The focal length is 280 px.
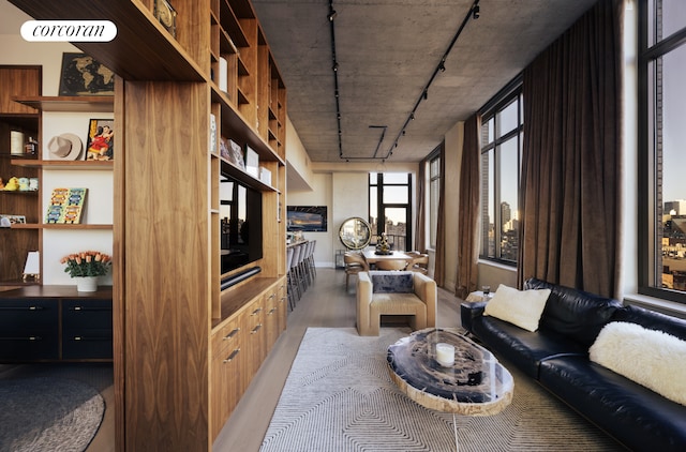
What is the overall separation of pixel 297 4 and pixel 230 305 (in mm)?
2839

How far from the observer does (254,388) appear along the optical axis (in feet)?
7.83

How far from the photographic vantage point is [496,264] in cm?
464

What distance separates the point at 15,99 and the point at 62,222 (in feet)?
3.86

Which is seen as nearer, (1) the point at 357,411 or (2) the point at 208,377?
(2) the point at 208,377

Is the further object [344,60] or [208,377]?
[344,60]

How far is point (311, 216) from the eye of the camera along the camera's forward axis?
31.8 ft

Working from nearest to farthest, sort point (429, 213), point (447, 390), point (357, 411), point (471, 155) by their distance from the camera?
point (447, 390) → point (357, 411) → point (471, 155) → point (429, 213)

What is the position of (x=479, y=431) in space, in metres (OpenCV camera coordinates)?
(0.92, 1.38, 1.89)

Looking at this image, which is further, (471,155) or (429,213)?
(429,213)

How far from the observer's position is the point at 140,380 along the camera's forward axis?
1594 millimetres

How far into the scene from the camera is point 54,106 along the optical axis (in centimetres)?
269

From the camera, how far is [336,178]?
948 cm

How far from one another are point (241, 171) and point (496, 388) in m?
2.37

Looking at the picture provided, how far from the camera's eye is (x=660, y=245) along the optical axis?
2.48 metres

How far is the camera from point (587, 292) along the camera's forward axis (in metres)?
2.54

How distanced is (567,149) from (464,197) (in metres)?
2.45

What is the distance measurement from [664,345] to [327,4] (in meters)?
3.66

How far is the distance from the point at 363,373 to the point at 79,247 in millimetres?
3015

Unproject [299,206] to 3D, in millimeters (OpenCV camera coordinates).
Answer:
(-1487, -679, 9688)

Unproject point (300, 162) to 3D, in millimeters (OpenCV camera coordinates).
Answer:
(-1017, -1532, 6793)

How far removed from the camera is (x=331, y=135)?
6441 mm

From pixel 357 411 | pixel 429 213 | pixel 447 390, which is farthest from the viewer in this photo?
pixel 429 213
